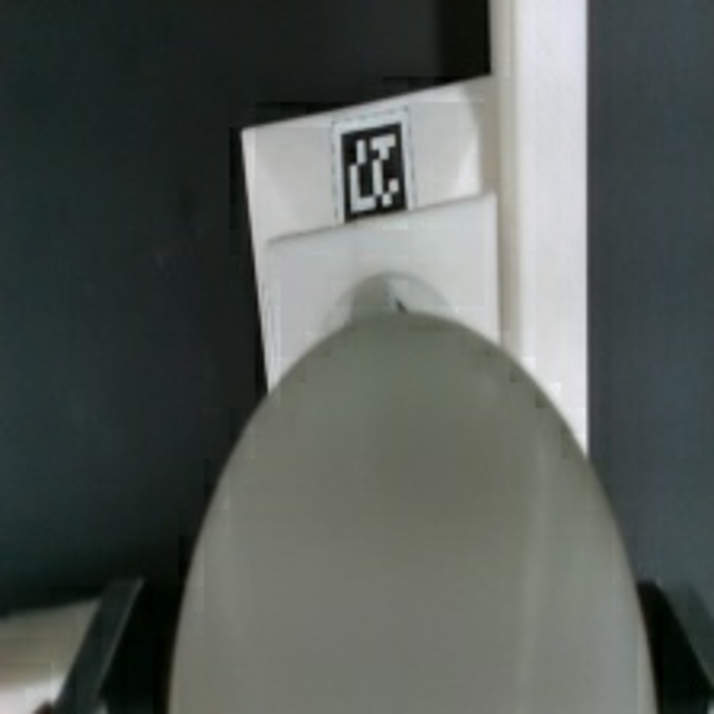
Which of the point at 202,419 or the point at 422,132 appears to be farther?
the point at 202,419

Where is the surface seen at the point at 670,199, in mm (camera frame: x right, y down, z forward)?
(110, -30, 180)

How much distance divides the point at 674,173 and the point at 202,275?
170mm

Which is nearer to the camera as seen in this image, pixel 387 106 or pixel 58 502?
pixel 387 106

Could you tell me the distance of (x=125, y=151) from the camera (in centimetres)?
17.8

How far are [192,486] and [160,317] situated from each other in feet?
0.128

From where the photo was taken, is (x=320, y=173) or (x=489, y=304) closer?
(x=489, y=304)

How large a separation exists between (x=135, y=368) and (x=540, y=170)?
0.148 meters

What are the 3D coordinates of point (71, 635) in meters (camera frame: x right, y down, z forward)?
(-0.108, 0.060, 0.188)

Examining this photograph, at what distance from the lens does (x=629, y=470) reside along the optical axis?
19.6 cm

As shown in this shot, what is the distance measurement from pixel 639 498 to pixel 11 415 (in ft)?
0.798

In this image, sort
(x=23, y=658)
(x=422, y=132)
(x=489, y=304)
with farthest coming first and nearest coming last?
(x=23, y=658), (x=422, y=132), (x=489, y=304)

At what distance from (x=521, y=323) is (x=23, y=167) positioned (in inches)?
6.85

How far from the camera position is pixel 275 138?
169 millimetres

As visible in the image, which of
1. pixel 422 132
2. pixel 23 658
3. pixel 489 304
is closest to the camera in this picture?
pixel 489 304

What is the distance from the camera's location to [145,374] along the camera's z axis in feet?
0.625

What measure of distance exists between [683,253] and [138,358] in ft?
0.662

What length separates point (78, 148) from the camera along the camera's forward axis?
0.178 m

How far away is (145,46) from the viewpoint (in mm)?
173

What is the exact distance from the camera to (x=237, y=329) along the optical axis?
0.616 ft

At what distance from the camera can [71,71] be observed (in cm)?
17.4

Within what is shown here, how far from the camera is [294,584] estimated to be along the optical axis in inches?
2.50

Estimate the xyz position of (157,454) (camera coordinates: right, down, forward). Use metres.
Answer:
(-0.079, 0.022, 0.195)
